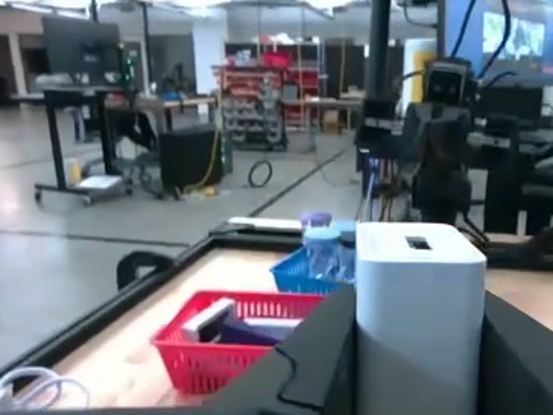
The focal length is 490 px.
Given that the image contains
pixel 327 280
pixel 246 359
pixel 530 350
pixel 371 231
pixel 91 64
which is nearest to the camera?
pixel 530 350

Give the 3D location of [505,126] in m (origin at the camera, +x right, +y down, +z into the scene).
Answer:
(0.262, -0.093, 0.532)

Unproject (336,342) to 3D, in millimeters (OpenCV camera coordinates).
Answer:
(10, 21, 76)

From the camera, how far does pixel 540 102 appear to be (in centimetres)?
112.2

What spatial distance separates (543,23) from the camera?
1.11m

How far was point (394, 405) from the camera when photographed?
3.22 inches

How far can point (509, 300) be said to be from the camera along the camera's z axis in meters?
0.57

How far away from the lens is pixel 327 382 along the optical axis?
64mm

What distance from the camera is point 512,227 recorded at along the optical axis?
3.027ft

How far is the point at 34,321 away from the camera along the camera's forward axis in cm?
213.1

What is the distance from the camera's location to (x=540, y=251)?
65.5 centimetres

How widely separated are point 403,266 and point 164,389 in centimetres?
41.5

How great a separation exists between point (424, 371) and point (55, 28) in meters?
3.77

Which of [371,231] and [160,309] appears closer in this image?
[371,231]

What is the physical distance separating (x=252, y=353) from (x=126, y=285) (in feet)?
1.04

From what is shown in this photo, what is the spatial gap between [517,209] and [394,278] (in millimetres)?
945

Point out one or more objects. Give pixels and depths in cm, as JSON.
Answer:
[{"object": "white block", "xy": [417, 323], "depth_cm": 8.0}]

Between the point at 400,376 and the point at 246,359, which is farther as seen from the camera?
the point at 246,359
